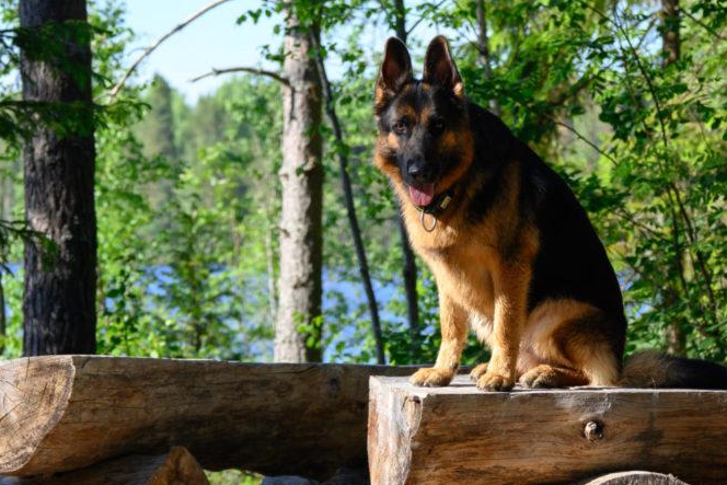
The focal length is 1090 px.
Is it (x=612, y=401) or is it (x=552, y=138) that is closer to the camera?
(x=612, y=401)

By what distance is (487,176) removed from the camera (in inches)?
184

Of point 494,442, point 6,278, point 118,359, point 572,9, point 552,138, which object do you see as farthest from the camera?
point 6,278

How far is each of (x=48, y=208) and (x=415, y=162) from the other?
5448 millimetres

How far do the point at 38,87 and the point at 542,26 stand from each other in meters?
6.07

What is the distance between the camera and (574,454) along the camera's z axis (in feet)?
13.5

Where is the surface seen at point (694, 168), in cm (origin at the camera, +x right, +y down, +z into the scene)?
(294, -66, 978)

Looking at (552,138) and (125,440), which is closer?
(125,440)

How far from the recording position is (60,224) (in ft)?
30.0

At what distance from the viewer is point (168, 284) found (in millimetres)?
19813

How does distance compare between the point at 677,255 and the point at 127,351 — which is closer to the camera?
the point at 677,255

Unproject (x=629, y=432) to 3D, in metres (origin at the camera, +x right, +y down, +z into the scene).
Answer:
(1.01, 0.72, 4.15)

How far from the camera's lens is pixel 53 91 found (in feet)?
30.8

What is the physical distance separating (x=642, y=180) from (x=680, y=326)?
1426 mm

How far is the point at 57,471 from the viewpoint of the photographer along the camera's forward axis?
6060 millimetres

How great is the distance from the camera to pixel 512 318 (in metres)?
4.50

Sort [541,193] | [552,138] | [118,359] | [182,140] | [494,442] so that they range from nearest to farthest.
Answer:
[494,442]
[541,193]
[118,359]
[552,138]
[182,140]

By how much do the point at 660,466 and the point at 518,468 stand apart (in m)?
0.59

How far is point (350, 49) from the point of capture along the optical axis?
36.9ft

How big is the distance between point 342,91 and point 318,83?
103 inches

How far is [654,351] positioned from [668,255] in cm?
414

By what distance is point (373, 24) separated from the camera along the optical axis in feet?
36.3

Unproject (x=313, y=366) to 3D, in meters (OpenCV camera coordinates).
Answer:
(-0.30, 0.76, 6.64)
